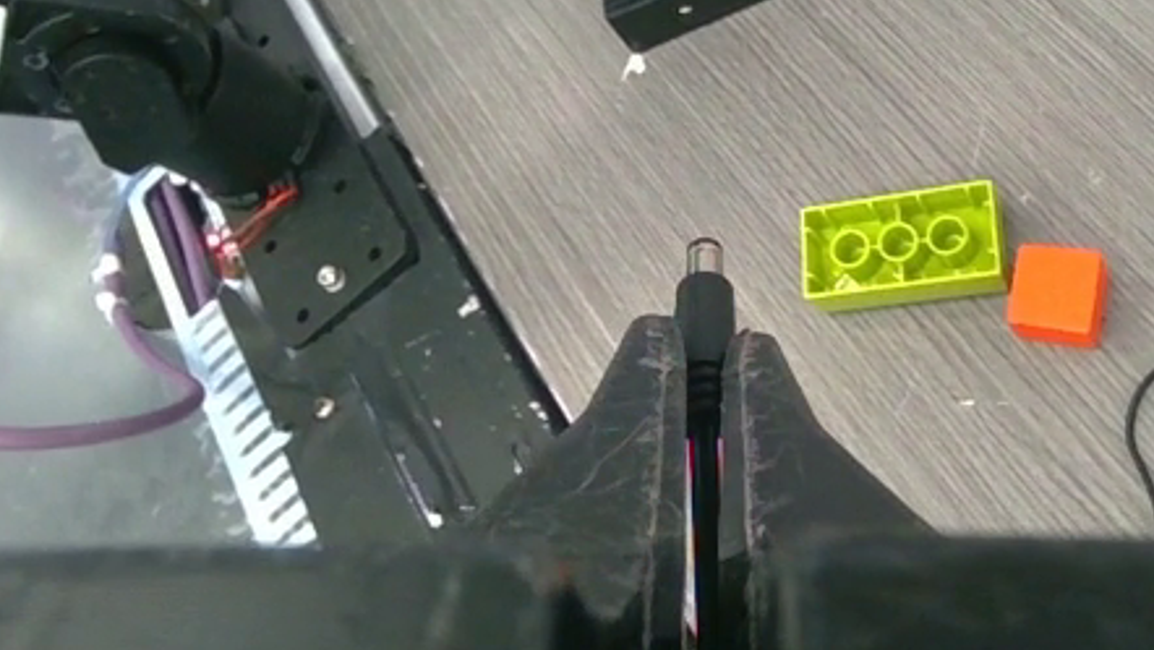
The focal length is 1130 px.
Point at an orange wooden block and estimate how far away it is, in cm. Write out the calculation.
Location: (1058, 285)
Edges: (1052, 343), (1064, 250)
Size in the image = sqrt((1064 - 1052)^2 + (343 - 250)^2) = 94 px
Physical size ≈ 2.8 cm
Distance from the camera = focal length * physical size / size in the image = 1130 * 2.8 / 94 = 33.7 cm
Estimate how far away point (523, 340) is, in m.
0.429
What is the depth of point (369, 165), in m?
0.475
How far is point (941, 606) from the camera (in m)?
0.033
